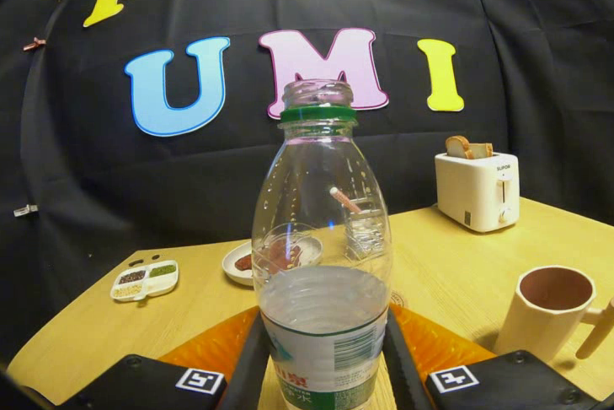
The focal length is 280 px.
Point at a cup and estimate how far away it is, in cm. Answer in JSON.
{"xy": [557, 291], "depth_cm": 18.1}
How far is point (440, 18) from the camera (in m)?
0.752
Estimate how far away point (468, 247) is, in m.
0.454
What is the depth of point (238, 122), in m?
0.660
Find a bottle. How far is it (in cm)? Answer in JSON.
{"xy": [321, 228], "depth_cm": 9.8}
